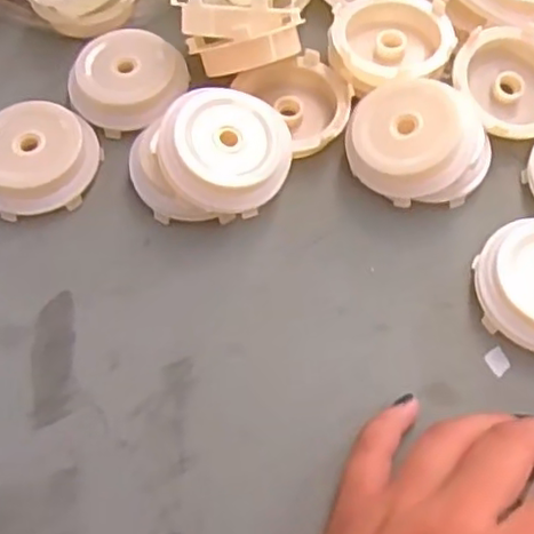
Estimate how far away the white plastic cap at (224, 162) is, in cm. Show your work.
Edge pixels: (156, 153), (292, 153)
True size ≈ 6.0 cm
Size in pixels = 292 − 156 = 136 px
Focal length ≈ 730 px
Distance = focal length × true size ÷ size in pixels = 730 × 6.0 ÷ 136 = 32.2 cm
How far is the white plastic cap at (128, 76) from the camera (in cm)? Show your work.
Edge pixels: (84, 119), (166, 40)
True size ≈ 5.6 cm
Size in pixels = √((166 − 84)² + (119 − 40)²) = 114 px
Distance = focal length × true size ÷ size in pixels = 730 × 5.6 ÷ 114 = 35.9 cm
